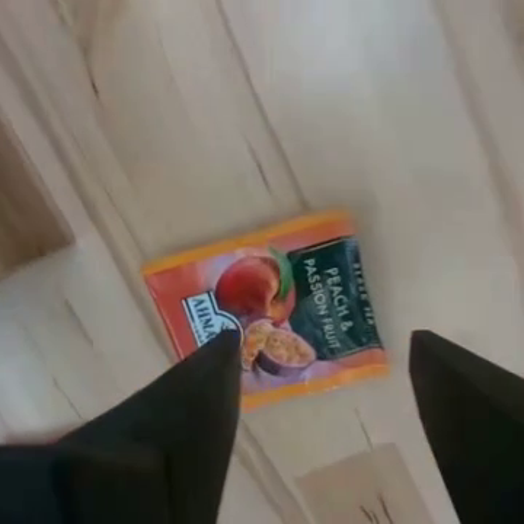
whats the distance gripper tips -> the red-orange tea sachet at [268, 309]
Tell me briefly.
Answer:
5.9 cm from the fingertips.
